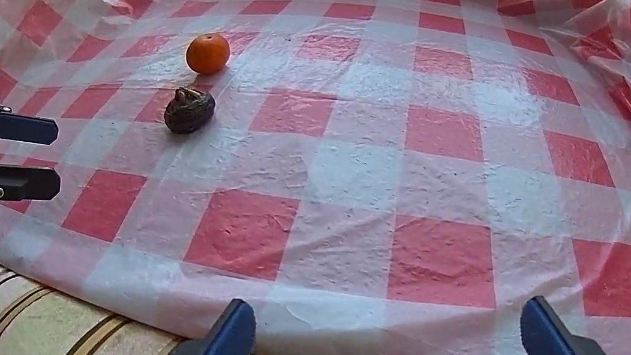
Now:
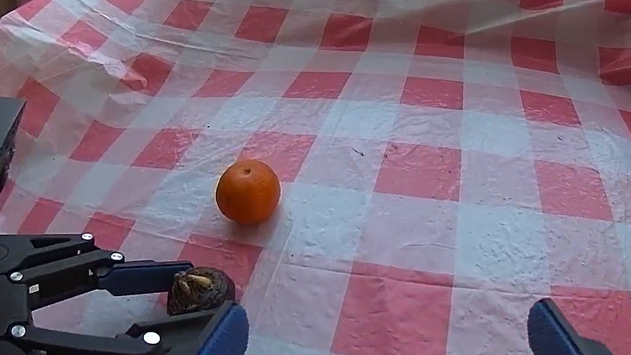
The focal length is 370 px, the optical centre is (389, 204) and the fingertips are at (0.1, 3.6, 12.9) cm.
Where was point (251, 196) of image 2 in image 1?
[210, 52]
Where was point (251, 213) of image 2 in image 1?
[208, 62]
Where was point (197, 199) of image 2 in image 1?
[170, 67]
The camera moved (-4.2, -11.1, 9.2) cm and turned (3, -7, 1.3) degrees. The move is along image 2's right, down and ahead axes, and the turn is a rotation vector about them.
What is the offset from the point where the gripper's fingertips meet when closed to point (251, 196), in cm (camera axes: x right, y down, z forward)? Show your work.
Same point in image 1: (210, 52)
Lens distortion: too large to triangulate
Depth by eye ~ 21.0 cm
Right of the camera ~ -8.2 cm
Down from the camera ~ -0.5 cm
From the fingertips = (right, down, depth) - fingertips = (-8.2, -0.5, 21.0) - (0.1, 3.6, 12.9) = (-8.3, -4.1, 8.1) cm
Between the fingers? no
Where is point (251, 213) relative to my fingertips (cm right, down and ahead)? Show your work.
Same point in image 1: (208, 62)
Lens distortion: too large to triangulate
Depth by eye ~ 21.3 cm
Right of the camera ~ -8.3 cm
Down from the camera ~ 0.5 cm
From the fingertips = (right, down, depth) - fingertips = (-8.3, 0.5, 21.3) - (0.1, 3.6, 12.9) = (-8.4, -3.1, 8.4) cm
Between the fingers? no
